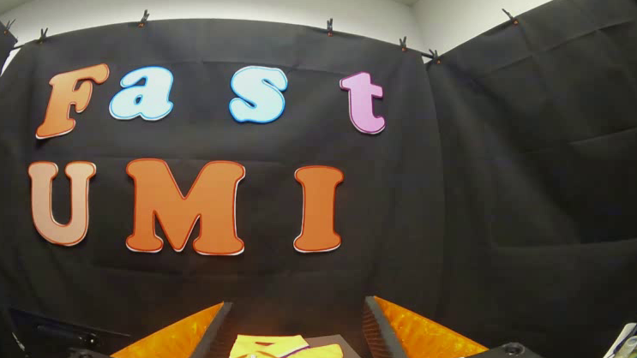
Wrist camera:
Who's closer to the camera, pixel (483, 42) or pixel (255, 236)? Pixel (255, 236)
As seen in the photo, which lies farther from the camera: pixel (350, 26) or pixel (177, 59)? Pixel (350, 26)
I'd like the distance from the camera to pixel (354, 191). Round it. Approximately 37 in
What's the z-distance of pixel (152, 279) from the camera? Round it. Approximately 27 in
